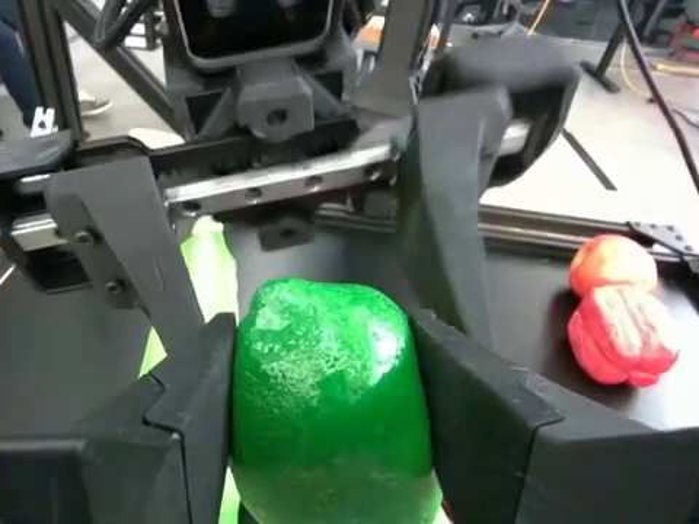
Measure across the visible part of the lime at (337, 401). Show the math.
Real size ~ 3.6 cm
Endpoints: (232, 401), (425, 401)
Size in the image = 425 - 232 = 193 px
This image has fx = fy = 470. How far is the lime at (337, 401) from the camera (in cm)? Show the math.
Distance from the camera = focal length * real size / size in the image = 470 * 3.6 / 193 = 8.8 cm
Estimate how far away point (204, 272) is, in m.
0.40
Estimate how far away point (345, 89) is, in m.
0.15
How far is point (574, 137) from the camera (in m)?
2.77
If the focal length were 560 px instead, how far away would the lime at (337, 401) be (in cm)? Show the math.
Distance from the camera = focal length * real size / size in the image = 560 * 3.6 / 193 = 10.4 cm
